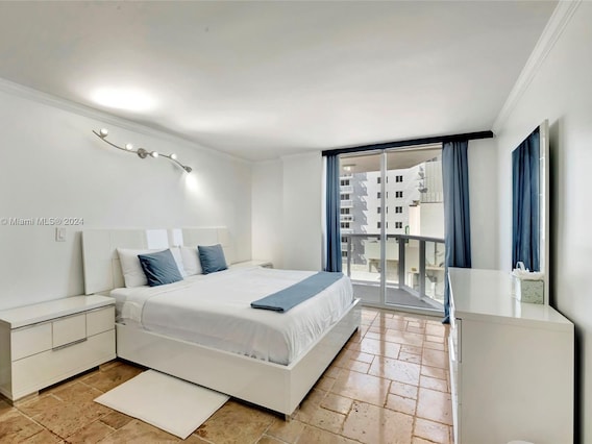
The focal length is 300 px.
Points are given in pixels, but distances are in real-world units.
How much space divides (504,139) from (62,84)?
442 centimetres

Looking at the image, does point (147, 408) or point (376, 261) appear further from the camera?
point (376, 261)

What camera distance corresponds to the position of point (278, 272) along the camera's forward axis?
3952 mm

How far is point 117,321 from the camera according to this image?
2.82 m

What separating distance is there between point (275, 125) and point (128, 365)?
296 centimetres

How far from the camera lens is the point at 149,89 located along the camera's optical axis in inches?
99.1

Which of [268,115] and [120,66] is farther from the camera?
[268,115]

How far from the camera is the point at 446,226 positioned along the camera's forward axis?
4120mm

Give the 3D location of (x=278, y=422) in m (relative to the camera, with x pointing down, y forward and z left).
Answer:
(1.36, 2.01, 0.12)

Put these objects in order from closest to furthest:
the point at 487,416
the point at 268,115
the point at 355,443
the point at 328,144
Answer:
the point at 487,416
the point at 355,443
the point at 268,115
the point at 328,144

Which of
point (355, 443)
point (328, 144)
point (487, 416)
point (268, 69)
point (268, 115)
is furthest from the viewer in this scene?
point (328, 144)

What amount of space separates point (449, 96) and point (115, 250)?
12.1 feet

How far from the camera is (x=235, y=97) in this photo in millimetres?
2733

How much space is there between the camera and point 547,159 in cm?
178

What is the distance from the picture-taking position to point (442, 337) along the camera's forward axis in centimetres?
356

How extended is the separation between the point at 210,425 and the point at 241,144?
11.6 ft

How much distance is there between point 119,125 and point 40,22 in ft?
5.62

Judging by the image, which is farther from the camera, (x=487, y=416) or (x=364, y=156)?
(x=364, y=156)

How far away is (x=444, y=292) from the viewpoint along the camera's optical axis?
4.30m

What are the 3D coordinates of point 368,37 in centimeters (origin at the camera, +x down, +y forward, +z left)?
(-116, 187, -45)

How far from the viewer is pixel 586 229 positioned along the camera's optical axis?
143cm

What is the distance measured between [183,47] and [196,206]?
276 cm

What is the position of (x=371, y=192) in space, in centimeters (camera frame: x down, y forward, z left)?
(-48, 483, -121)
